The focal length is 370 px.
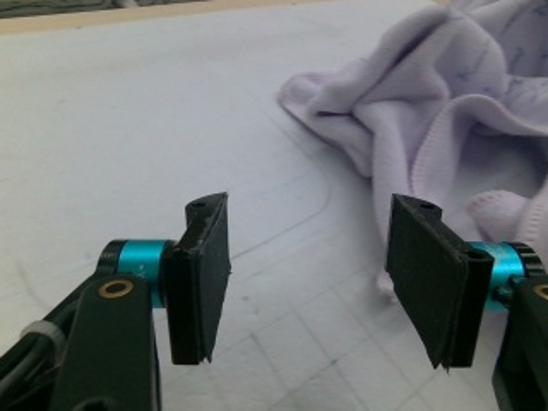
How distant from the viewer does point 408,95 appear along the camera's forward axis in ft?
0.64

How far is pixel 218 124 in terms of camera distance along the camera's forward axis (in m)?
0.22

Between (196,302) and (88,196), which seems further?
(88,196)

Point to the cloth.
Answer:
(494, 103)

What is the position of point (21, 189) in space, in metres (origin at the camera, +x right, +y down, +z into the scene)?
(-0.113, -0.007, 0.164)

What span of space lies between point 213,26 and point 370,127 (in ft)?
0.60

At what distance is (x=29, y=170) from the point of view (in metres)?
0.17

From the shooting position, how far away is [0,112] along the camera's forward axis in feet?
0.65

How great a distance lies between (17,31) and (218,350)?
0.27m

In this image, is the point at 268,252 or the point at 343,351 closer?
the point at 343,351

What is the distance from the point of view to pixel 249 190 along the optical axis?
0.608ft

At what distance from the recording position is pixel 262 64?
0.28m

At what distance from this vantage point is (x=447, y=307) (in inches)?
2.97

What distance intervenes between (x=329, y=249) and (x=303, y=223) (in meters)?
0.02

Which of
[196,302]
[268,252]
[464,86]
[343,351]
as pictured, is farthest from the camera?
[464,86]

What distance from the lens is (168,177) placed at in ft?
0.60

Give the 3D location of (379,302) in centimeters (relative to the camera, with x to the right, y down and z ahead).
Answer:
(4.4, 4.0, 15.4)

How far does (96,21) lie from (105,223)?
0.692 feet
